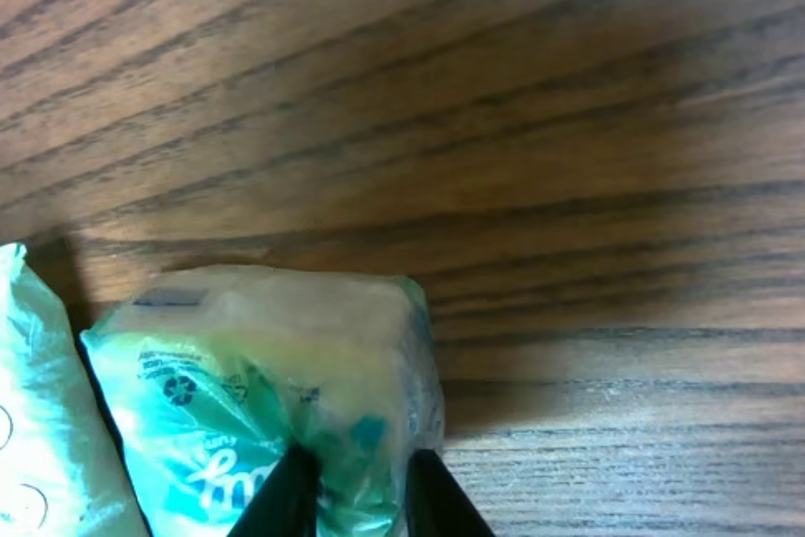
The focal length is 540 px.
> how much do i slide the jaws over and up or down so they're lined up on the tissue packet at 254,358
Use millimetres. Positive means right and down.
-18, -26
